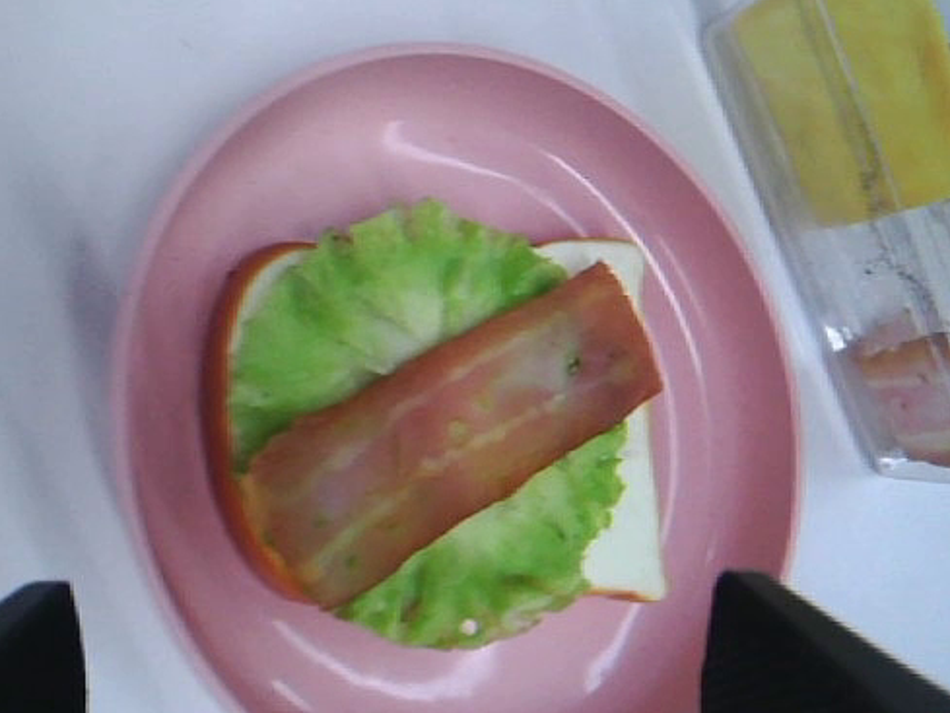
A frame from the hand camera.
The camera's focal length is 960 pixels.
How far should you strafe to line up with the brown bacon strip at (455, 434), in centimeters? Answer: It's 1.8 centimeters right.
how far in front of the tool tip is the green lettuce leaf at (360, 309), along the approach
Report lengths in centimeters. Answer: Approximately 13.8 centimeters.
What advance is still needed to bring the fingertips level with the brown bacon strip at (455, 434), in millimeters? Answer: 126 millimeters in the pointing direction.
